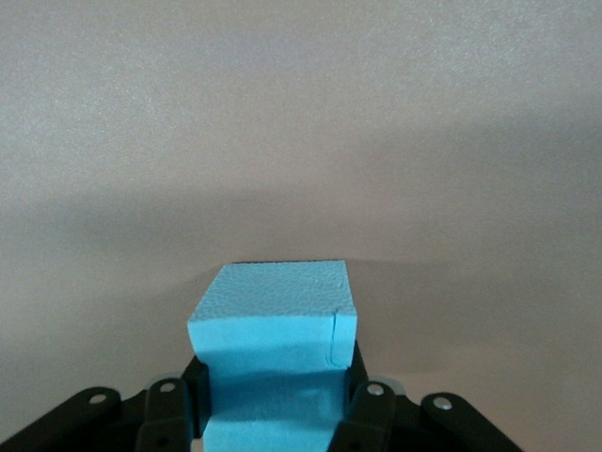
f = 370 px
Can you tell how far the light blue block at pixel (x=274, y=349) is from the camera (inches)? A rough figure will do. 5 in
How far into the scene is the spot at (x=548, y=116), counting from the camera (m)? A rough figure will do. 0.16 m
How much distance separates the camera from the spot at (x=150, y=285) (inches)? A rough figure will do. 7 in
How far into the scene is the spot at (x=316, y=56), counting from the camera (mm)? 154 mm
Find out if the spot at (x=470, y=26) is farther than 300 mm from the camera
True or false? false
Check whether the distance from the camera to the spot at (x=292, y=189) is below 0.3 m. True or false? true
